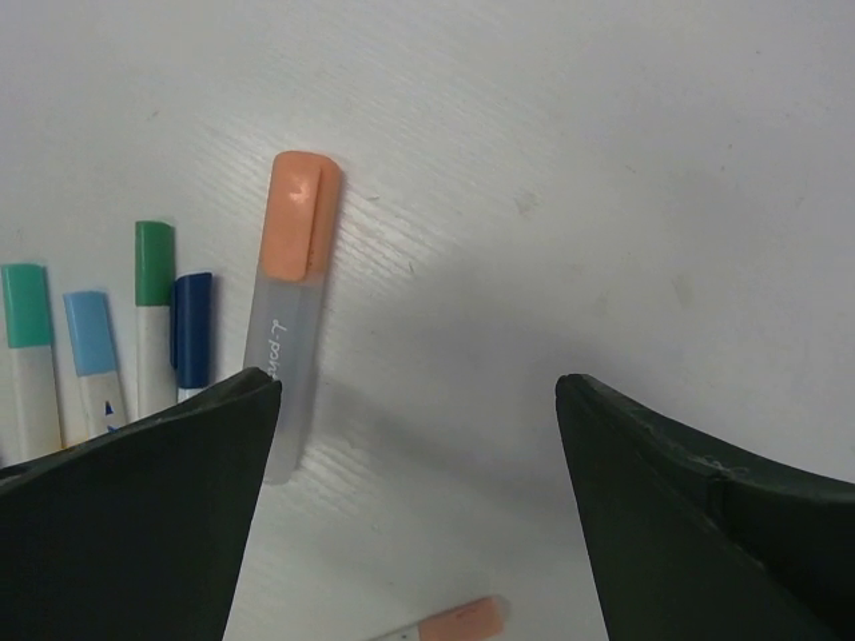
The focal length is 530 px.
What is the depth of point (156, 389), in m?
0.195
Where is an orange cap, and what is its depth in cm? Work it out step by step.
Position in the image: (303, 179)
Edge pixels: (290, 281), (309, 154)
Apparent size = √((309 - 290)² + (281 - 154)²) = 128 px
Actual size ≈ 4.4 cm
Distance = focal length · actual size / apparent size = 530 · 4.4 / 128 = 18.2 cm
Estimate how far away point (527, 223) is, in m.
0.194
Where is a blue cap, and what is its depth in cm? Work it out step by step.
Position in the image: (87, 314)
Edge pixels: (83, 291), (97, 373)
Apparent size = √((97 - 83)² + (373 - 291)²) = 83 px
Actual size ≈ 3.0 cm
Distance = focal length · actual size / apparent size = 530 · 3.0 / 83 = 19.2 cm
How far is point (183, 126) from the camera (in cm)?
19.1
